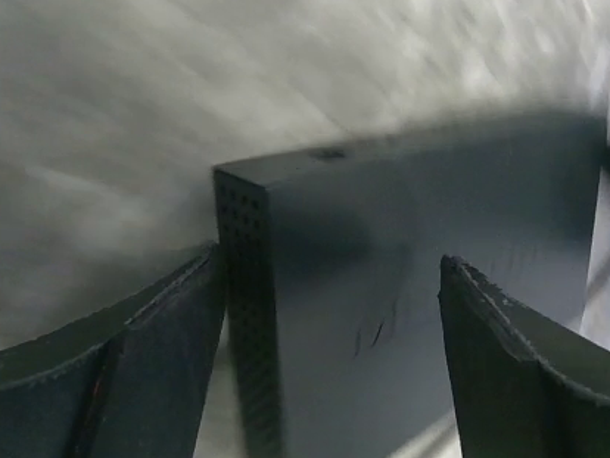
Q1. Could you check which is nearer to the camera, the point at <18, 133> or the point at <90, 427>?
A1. point at <90, 427>

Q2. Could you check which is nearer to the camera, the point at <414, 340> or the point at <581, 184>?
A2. point at <414, 340>

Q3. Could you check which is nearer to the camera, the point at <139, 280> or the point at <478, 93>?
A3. point at <139, 280>

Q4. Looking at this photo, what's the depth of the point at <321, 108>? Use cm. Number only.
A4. 16.3

